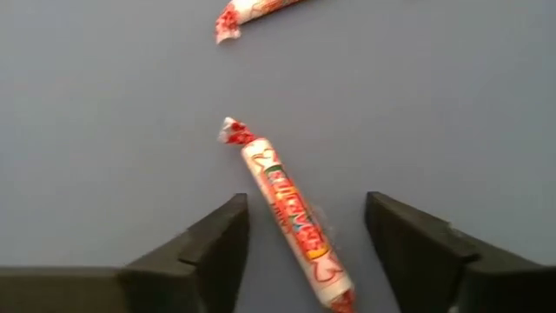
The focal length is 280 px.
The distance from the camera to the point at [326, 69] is 13 centimetres.
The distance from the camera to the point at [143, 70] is 14 centimetres.
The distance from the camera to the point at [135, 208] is 11 centimetres.
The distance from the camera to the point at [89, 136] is 12 centimetres.
